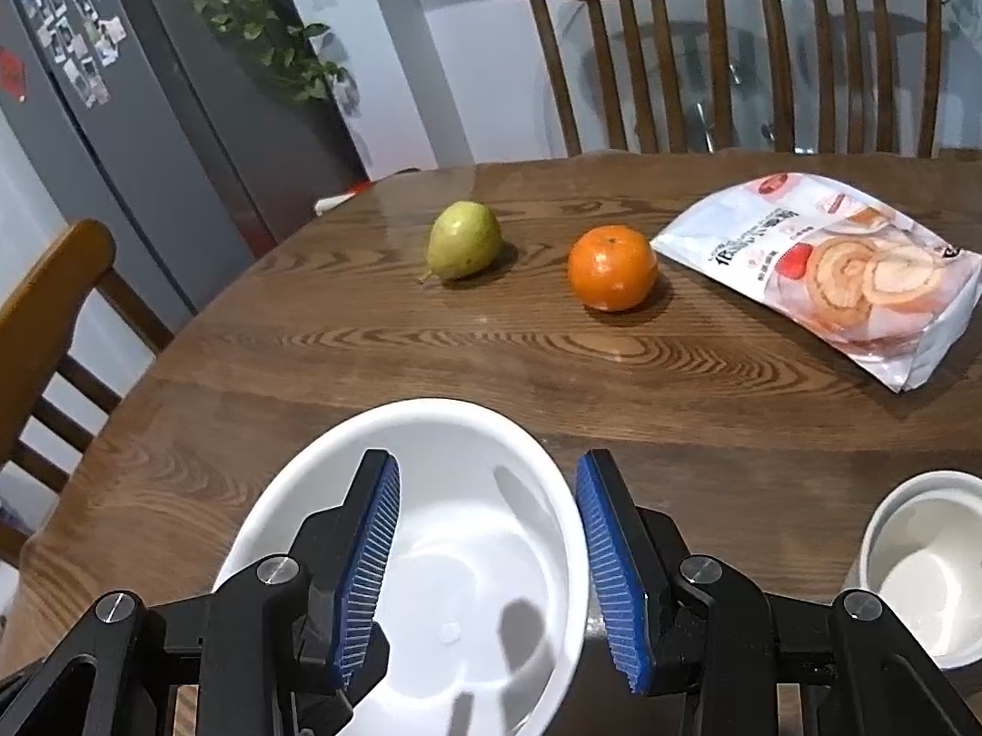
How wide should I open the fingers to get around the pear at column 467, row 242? 58 mm
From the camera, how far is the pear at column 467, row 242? 424 mm
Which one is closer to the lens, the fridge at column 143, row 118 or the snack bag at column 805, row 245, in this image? the snack bag
